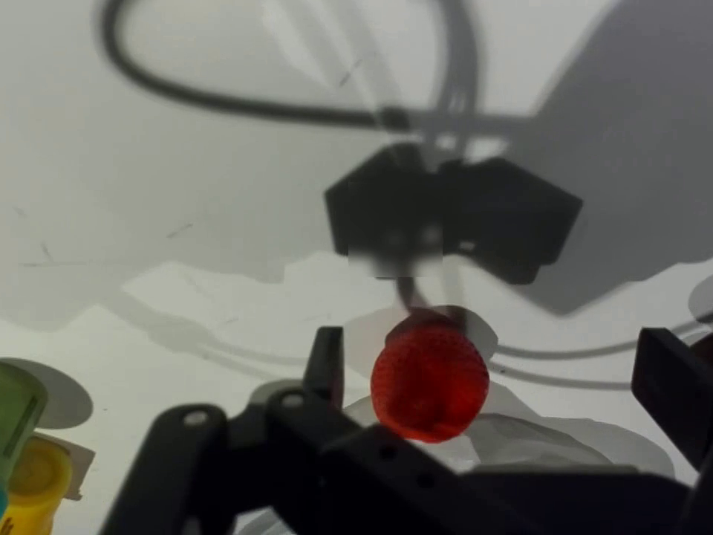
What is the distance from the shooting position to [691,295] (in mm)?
209

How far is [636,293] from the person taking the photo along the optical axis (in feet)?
0.687

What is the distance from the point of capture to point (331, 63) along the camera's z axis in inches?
6.20

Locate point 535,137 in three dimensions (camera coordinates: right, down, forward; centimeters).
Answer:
(5.6, -4.1, 16.9)

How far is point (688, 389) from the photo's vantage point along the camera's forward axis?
12.7 cm

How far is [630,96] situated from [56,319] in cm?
22.6

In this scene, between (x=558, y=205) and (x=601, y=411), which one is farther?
(x=601, y=411)

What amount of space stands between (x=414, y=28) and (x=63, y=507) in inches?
13.06

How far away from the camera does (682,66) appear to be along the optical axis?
0.153 meters

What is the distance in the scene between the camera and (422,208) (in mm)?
187

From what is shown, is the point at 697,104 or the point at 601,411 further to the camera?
the point at 601,411

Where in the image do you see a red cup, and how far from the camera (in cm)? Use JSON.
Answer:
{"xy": [430, 383], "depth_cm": 19.2}

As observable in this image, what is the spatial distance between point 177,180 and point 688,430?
0.165 meters

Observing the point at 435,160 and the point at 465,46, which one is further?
the point at 435,160

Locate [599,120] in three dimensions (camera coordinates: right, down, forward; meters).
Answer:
(0.075, -0.045, 0.164)

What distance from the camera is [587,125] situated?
16.6 centimetres

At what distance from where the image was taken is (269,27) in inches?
5.99

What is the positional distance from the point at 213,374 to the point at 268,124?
126 millimetres
